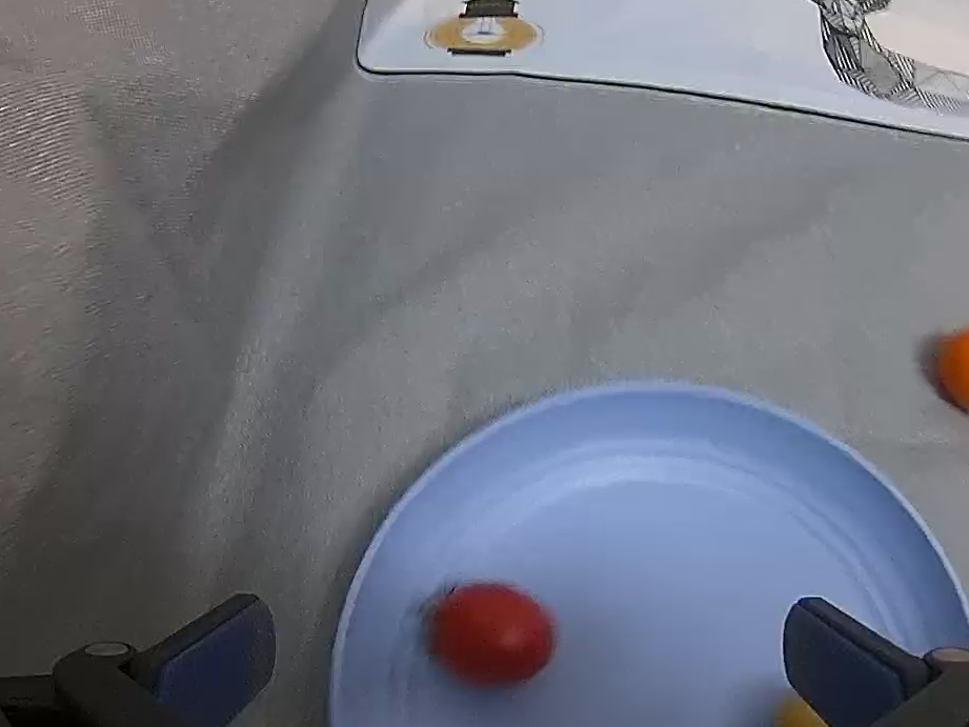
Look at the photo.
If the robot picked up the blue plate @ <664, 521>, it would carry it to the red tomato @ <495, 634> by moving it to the left in the frame.
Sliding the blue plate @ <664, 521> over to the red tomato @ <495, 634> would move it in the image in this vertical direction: down.
